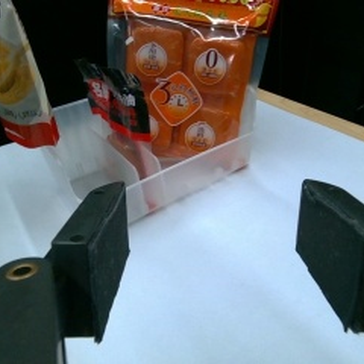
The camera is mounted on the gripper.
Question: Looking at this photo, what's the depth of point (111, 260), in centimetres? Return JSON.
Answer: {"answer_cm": 8.2}

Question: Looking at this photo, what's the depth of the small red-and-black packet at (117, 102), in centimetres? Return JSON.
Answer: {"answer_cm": 32.4}

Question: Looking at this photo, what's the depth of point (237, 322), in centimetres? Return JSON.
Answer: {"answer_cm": 24.7}

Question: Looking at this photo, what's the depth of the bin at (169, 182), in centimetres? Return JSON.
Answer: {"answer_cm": 33.9}

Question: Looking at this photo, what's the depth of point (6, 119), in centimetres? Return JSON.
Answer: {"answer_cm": 26.0}

